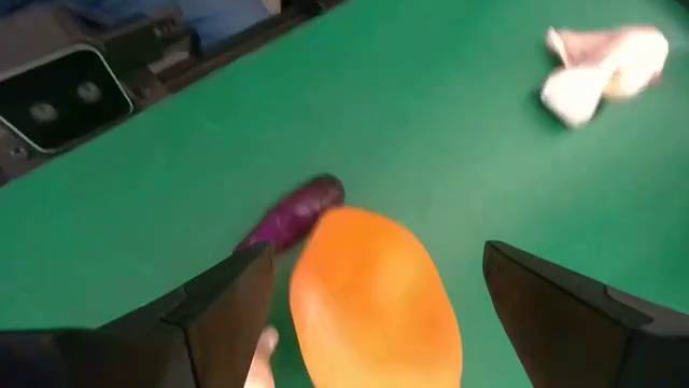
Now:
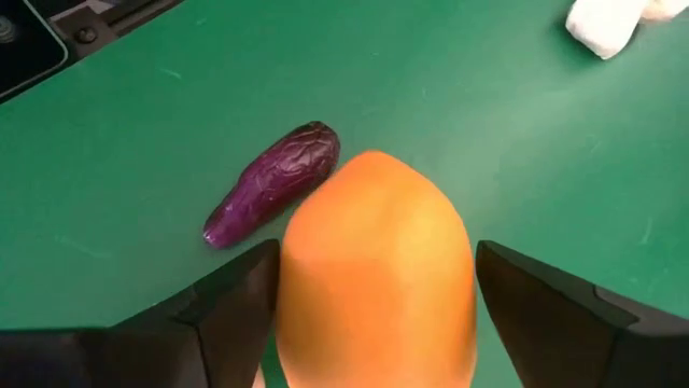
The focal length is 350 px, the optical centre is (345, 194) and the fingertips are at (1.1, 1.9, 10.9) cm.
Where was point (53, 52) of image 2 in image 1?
[121, 104]
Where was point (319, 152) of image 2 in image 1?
[328, 201]
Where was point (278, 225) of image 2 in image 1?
[291, 256]
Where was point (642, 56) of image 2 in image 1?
[604, 126]
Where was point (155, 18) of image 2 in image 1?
[200, 79]
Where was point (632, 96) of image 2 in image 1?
[595, 159]
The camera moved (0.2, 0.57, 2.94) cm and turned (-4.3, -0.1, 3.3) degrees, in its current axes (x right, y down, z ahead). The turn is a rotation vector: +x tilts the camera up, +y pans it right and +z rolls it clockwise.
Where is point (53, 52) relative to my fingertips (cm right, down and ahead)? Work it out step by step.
In image 1: (121, 104)
Lens distortion: small
With the camera's turn undone = (121, 104) rotated by (4.3, 0.1, -3.3) degrees = (111, 89)
Parallax in x = 111 − 53 = 58 px
Pixels from centre = 111 − 345 = -234 px
Depth = (focal length × move right − pixels from centre × move ahead) ÷ parallax = (350 × 0.2 − (-234) × 2.94) ÷ 58 = (70 − (-687.96)) ÷ 58 = 757.96 ÷ 58 = 13.1 cm
Right of the camera ≈ -11.1 cm
Down from the camera ≈ -5.4 cm
From the fingertips = (right, down, depth) − fingertips = (-11.1, -5.4, 13.1) − (1.1, 1.9, 10.9) = (-12.2, -7.3, 2.2) cm
Would the fingertips close on that exact spot? no
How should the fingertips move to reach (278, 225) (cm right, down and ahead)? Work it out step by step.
In image 1: (291, 256)
Lens distortion: small
With the camera's turn undone = (291, 256) rotated by (4.3, 0.1, -3.3) degrees = (295, 232)
Parallax in x = 295 − 278 = 17 px
Pixels from centre = 295 − 345 = -50 px
Depth = (focal length × move right − pixels from centre × move ahead) ÷ parallax = (350 × 0.2 − (-50) × 2.94) ÷ 17 = (70 − (-147)) ÷ 17 = 217 ÷ 17 = 12.8 cm
Right of the camera = (x − centre x) × depth ÷ focal length = (278 − 345) × 12.8 ÷ 350 = -2.5 cm
Down from the camera = (y − centre y) × depth ÷ focal length = (225 − 194) × 12.8 ÷ 350 = 1.1 cm
From the fingertips = (right, down, depth) − fingertips = (-2.5, 1.1, 12.8) − (1.1, 1.9, 10.9) = (-3.6, -0.8, 1.9) cm
Would the fingertips close on that exact spot? no
